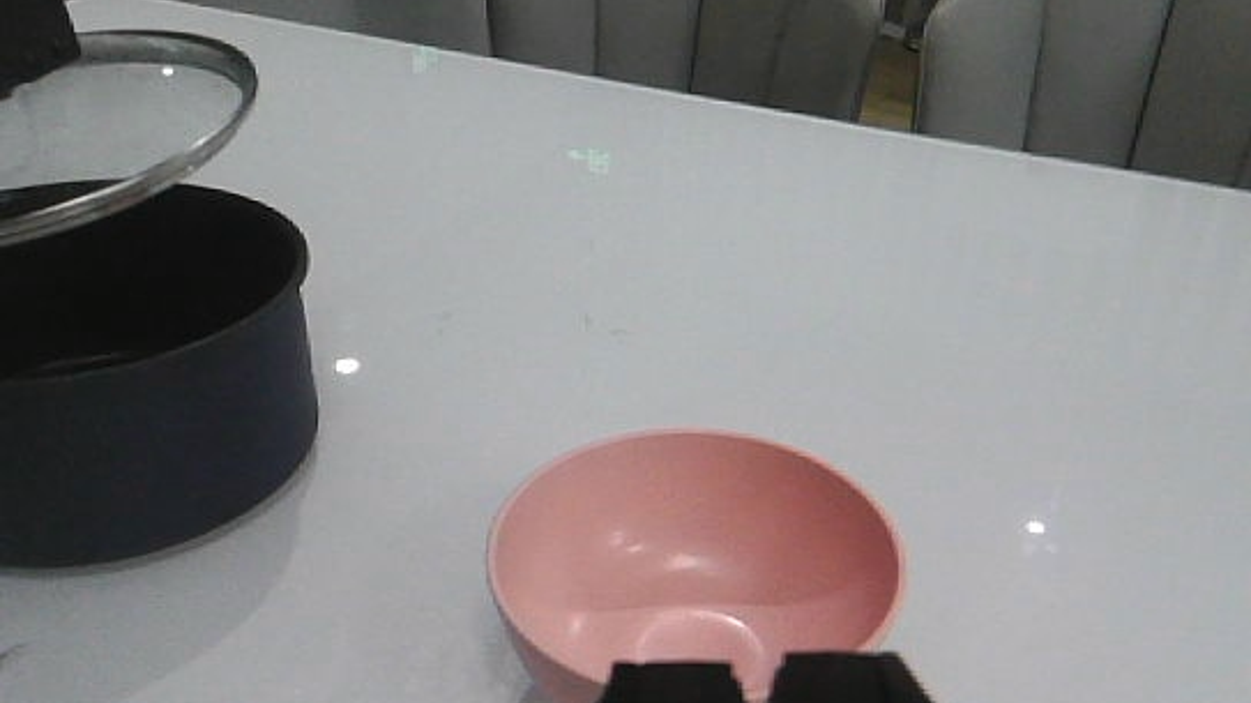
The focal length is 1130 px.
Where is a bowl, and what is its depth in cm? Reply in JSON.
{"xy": [657, 542], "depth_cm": 41.7}
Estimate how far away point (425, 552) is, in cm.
43.9
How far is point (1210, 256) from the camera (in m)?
0.724
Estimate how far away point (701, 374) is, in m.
0.564
